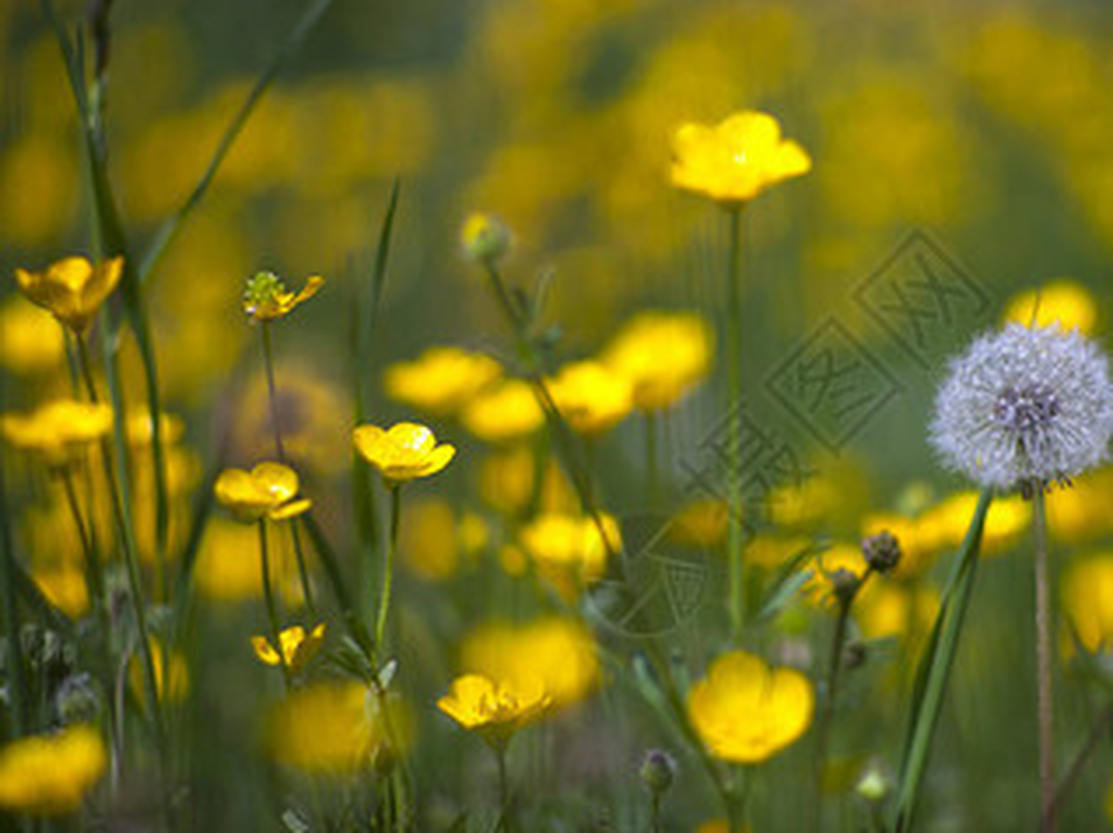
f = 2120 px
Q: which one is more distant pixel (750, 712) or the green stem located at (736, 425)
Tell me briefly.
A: It's the green stem located at (736, 425).
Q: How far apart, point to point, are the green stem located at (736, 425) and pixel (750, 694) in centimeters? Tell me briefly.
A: Looks like 7.5 centimetres.
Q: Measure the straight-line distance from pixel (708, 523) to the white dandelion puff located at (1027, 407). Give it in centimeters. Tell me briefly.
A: That's roughly 10.2 centimetres.
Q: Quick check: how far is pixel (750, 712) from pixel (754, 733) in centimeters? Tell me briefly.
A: Close to 1.2 centimetres.
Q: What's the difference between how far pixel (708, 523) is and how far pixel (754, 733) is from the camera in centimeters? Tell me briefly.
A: Pixel (708, 523) sits 9.8 centimetres further back.
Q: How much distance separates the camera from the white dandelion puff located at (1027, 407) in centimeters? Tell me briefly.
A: It's about 40.8 centimetres away.
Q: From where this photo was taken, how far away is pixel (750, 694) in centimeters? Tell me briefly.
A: That's 40.2 centimetres.
